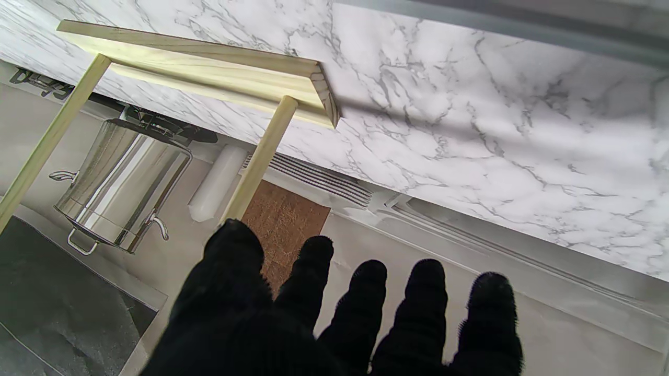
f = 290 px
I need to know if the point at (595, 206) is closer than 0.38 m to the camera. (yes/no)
yes
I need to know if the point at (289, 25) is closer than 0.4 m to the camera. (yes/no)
yes
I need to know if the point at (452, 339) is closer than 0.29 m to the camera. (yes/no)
no
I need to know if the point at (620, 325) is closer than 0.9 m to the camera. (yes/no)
yes
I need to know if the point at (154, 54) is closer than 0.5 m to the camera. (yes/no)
yes
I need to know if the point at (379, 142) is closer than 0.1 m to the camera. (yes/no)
no
